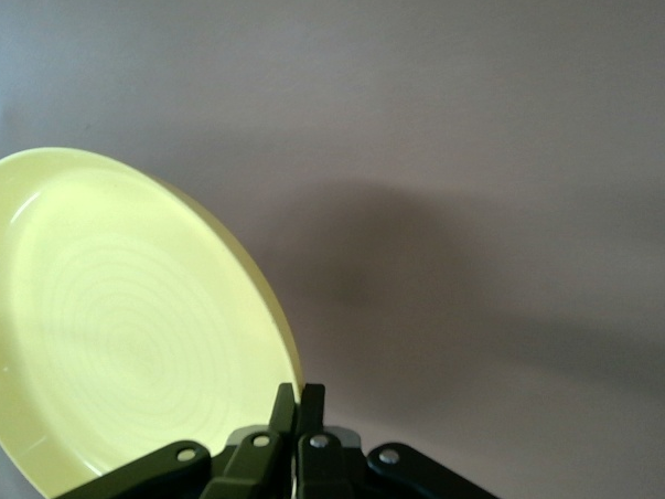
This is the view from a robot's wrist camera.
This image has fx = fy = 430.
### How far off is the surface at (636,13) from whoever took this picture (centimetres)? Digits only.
21.6

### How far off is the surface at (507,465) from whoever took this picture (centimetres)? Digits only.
31.1

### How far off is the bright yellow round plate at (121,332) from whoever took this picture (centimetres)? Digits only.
19.4

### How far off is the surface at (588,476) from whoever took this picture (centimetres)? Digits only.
28.9

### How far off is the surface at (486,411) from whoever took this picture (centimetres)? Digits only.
30.5

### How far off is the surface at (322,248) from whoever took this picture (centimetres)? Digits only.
32.3

